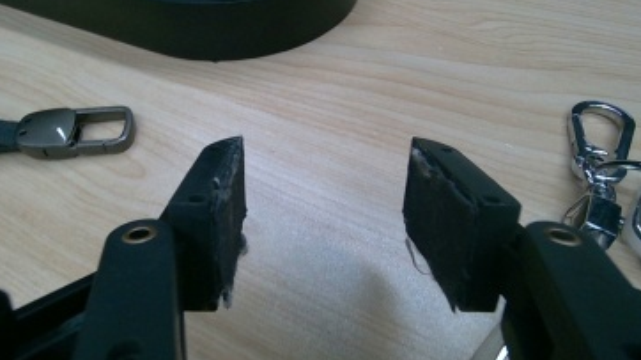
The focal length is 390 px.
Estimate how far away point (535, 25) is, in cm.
19.9
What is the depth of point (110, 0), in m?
0.17
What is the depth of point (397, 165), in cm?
14.5
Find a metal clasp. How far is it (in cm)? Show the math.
Location: (48, 130)
Edges: (16, 135), (133, 131)
Size in the image = √((133 − 16)² + (135 − 131)²) = 117 px
Real size ≈ 4.2 cm
Depth = focal length × real size / size in the image = 390 × 4.2 / 117 = 14.0 cm
